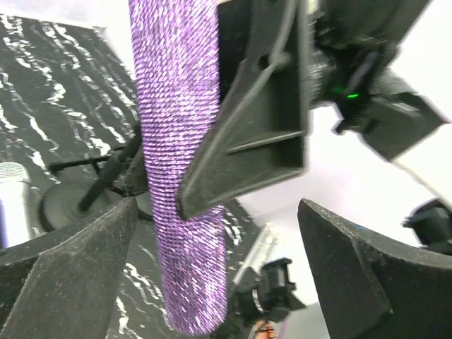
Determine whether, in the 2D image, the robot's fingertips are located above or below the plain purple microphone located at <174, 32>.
The robot's fingertips appear below the plain purple microphone located at <174, 32> in the 2D image.
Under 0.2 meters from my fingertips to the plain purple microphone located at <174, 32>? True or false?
true
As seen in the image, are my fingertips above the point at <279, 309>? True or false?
True.
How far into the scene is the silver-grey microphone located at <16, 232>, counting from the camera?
The depth is 0.332 meters.
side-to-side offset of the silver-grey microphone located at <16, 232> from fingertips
0.247 meters left, approximately.
